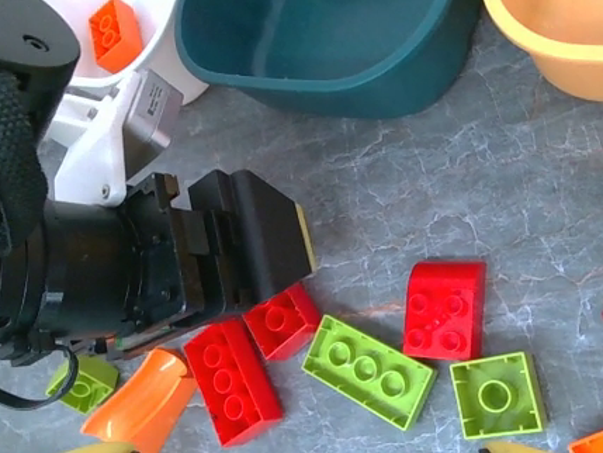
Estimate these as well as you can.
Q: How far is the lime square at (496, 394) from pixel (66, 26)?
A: ~0.207 meters
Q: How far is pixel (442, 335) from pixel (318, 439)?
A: ~0.093 meters
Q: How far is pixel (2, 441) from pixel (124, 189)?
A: ~0.310 meters
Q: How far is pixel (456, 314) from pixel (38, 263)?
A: ~0.167 meters
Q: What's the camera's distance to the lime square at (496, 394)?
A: ~0.226 meters
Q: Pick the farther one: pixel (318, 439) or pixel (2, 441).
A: pixel (2, 441)
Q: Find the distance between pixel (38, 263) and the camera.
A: ~0.187 meters
